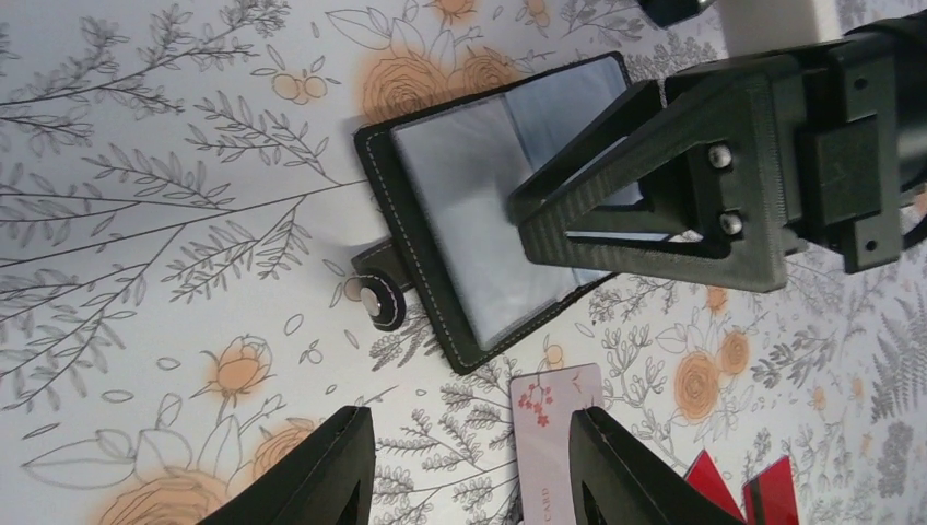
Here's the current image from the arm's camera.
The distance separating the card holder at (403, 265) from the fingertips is 3.9 in.
